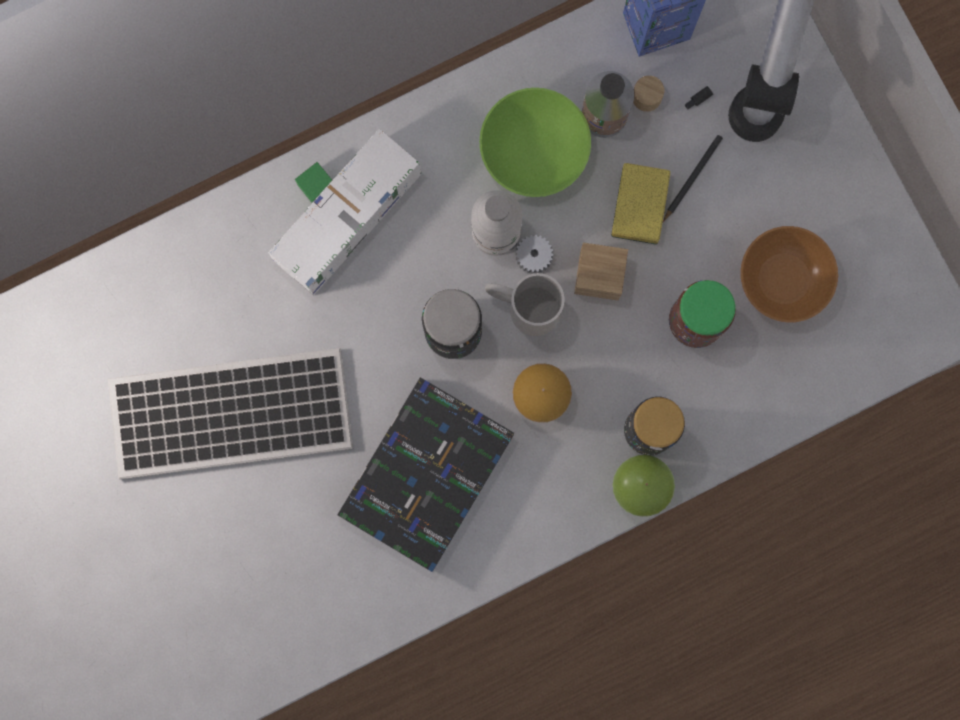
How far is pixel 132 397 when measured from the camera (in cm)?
228.1

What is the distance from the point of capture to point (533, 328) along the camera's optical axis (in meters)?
2.235

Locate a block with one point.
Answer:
(313, 181)

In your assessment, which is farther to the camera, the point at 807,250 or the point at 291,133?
the point at 291,133

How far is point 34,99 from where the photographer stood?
2453 mm

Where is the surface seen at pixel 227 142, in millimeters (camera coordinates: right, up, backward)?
(-437, 376, -3083)

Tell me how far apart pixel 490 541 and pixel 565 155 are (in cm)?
51.1

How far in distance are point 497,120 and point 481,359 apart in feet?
1.021

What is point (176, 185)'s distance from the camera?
10.435 ft

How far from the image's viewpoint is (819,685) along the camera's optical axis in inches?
123.22

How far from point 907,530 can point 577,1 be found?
112.6 cm

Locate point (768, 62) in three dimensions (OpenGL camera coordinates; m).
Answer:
(0.351, 0.362, -2.168)

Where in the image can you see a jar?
[452,323]

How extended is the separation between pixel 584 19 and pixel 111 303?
723 millimetres

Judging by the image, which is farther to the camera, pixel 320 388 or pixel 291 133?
pixel 291 133

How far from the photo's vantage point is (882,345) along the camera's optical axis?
2.305 m

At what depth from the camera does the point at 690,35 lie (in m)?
2.330

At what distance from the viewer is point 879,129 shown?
8.038 feet
